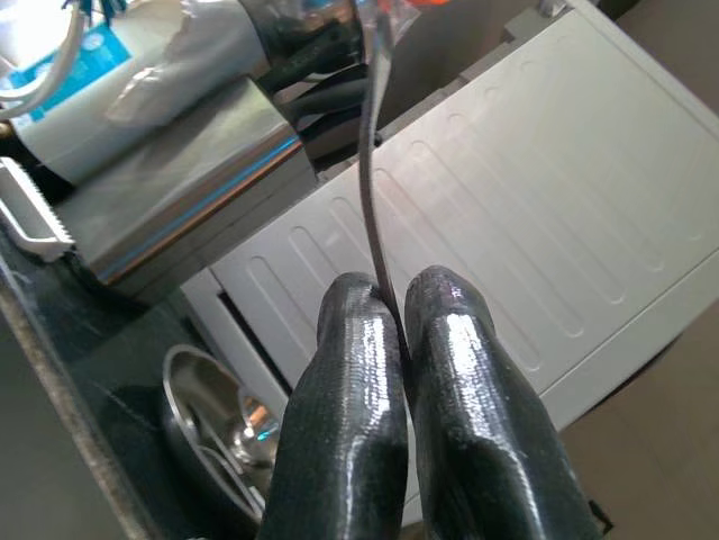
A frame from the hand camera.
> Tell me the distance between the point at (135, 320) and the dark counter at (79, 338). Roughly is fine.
109 millimeters.
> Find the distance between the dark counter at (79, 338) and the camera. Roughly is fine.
316 millimeters.
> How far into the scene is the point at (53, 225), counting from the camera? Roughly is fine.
341 millimeters.
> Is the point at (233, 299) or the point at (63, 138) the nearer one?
The point at (63, 138).
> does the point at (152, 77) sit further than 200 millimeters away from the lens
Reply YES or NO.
YES.
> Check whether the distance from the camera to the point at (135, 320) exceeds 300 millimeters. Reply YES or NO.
YES.
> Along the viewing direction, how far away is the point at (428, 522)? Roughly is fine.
62 millimeters.
